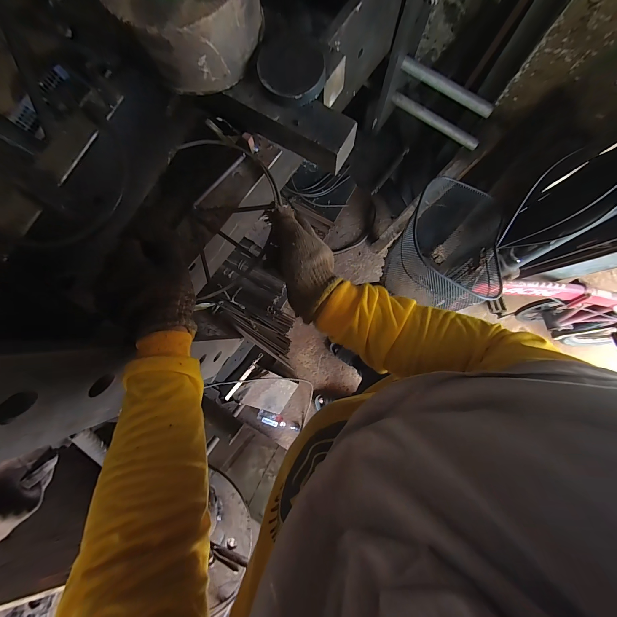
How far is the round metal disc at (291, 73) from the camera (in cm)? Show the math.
Opposite edges: (291, 32), (291, 104)
True size ≈ 8.7 cm
Size in pixels = 104 - 32 = 72 px
Focal length ≈ 290 px
Distance from the camera = focal length · true size / size in pixels = 290 · 8.7 / 72 = 35.0 cm
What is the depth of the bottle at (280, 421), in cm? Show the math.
Opposite edges: (257, 416), (300, 427)
True size ≈ 20.5 cm
Size in pixels = √((300 - 257)² + (427 - 416)²) = 44 px
Distance from the camera = focal length · true size / size in pixels = 290 · 20.5 / 44 = 135.1 cm
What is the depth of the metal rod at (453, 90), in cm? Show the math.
Opposite edges: (402, 61), (491, 112)
True size ≈ 23.2 cm
Size in pixels = √((491 - 402)² + (112 - 61)²) = 103 px
Distance from the camera = focal length · true size / size in pixels = 290 · 23.2 / 103 = 65.3 cm
